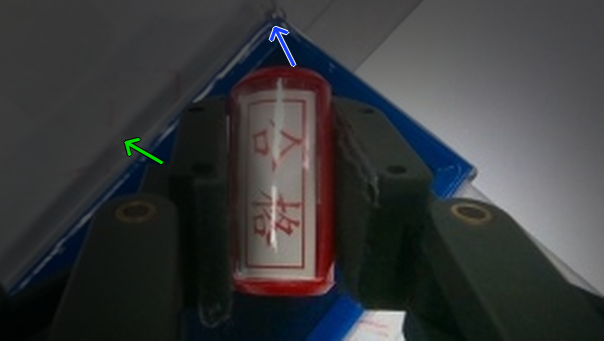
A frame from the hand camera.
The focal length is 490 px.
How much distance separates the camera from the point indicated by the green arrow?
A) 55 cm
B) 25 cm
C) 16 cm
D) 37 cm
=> C)
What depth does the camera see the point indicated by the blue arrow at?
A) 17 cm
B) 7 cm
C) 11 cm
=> A)
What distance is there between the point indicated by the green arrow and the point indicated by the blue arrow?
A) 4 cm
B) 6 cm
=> B)
